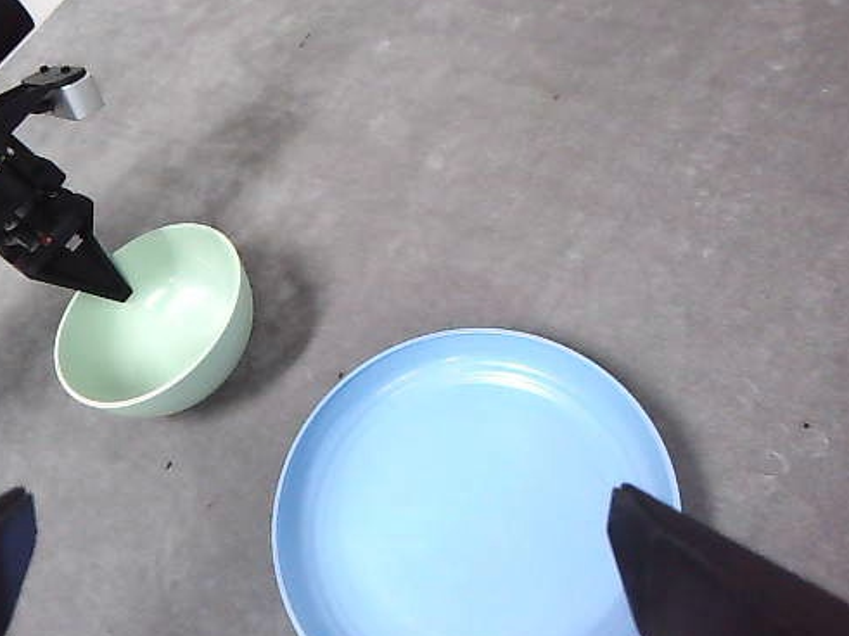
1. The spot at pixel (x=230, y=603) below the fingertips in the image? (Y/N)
Y
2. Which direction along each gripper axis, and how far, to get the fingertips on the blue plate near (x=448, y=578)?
right 6.2 cm; down 18.4 cm; forward 21.0 cm
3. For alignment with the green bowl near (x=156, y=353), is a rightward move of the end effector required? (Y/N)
N
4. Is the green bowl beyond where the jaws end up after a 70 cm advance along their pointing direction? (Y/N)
N
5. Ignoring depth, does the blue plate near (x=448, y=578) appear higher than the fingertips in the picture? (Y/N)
N
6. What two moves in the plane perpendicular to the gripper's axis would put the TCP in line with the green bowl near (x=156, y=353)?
left 11.1 cm; down 13.5 cm
